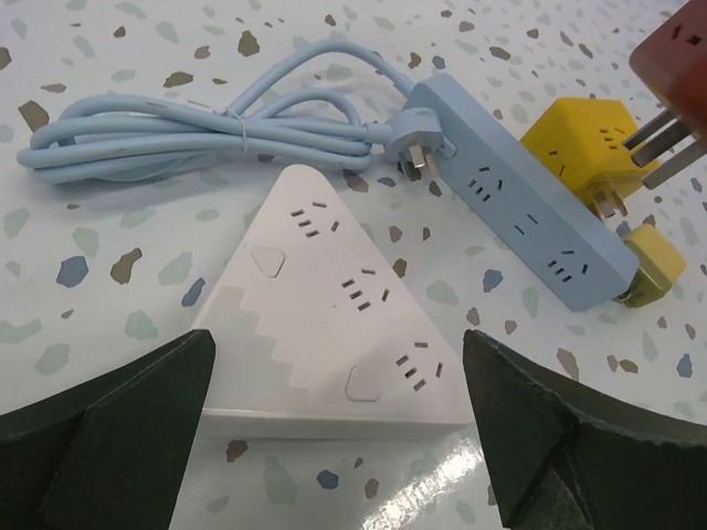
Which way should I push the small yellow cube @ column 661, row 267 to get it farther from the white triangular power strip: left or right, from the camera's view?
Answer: right
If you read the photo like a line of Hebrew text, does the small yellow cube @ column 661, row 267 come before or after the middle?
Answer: before
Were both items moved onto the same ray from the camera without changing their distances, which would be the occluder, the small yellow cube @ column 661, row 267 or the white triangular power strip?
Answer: the white triangular power strip
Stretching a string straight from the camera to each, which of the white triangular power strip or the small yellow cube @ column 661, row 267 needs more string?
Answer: the small yellow cube
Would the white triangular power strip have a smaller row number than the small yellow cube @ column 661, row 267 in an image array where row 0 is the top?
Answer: no
